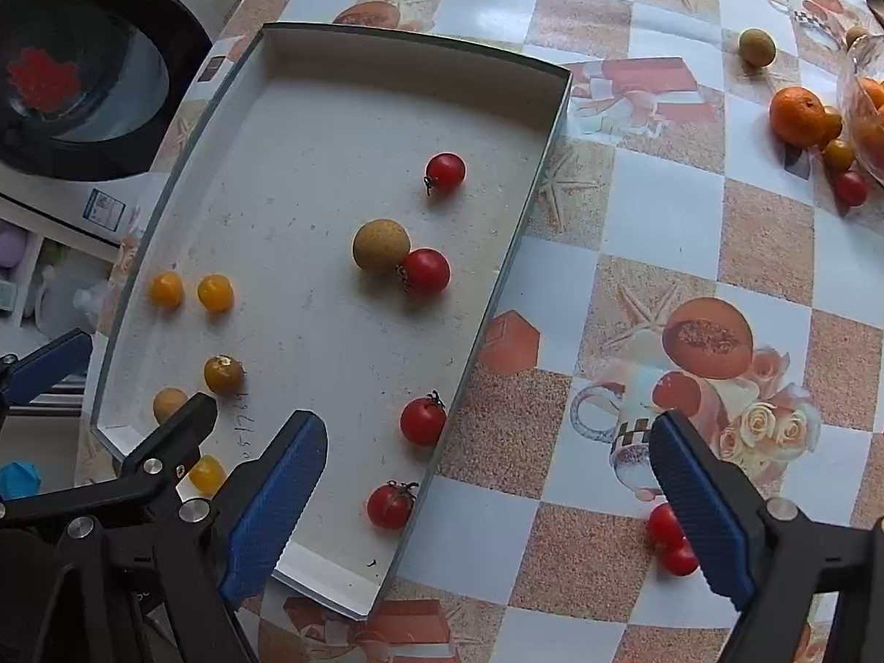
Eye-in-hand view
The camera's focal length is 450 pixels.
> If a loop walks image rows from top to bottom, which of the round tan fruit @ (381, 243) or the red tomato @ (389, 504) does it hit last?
the red tomato
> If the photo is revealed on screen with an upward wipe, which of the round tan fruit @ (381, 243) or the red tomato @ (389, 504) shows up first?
the red tomato
